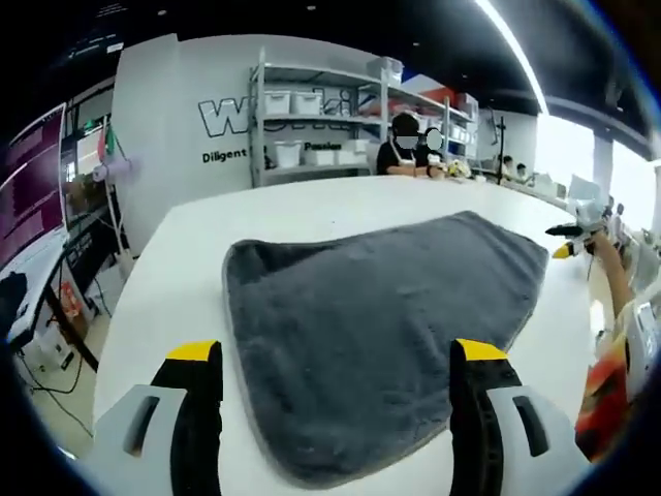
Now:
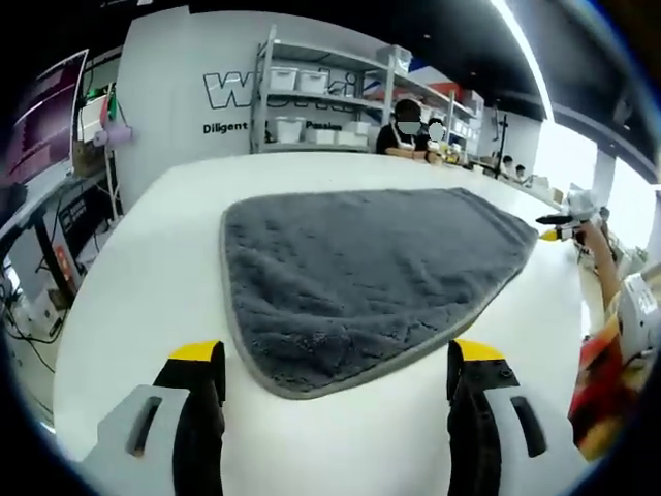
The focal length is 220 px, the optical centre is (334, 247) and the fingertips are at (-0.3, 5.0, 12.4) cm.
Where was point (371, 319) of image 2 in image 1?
[381, 415]
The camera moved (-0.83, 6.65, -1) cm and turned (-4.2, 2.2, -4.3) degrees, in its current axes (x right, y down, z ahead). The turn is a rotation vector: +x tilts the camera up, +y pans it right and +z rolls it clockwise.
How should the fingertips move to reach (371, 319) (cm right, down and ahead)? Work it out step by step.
Match in image 1: (381, 415)
Lens distortion: too large to triangulate
Estimated depth ~ 15.0 cm
Right of the camera ~ 2.7 cm
Down from the camera ~ 5.2 cm
From the fingertips = (right, down, depth) - fingertips = (2.7, 5.2, 15.0) - (-0.3, 5.0, 12.4) = (3.0, 0.2, 2.6) cm
Between the fingers? no
